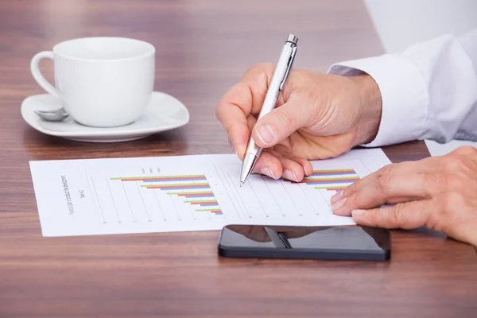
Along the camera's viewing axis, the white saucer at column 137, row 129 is 39 inches out.
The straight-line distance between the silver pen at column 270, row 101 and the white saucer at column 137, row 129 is 5 inches.
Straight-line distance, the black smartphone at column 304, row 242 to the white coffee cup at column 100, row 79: 11 inches.
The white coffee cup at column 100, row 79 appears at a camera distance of 38 inches.
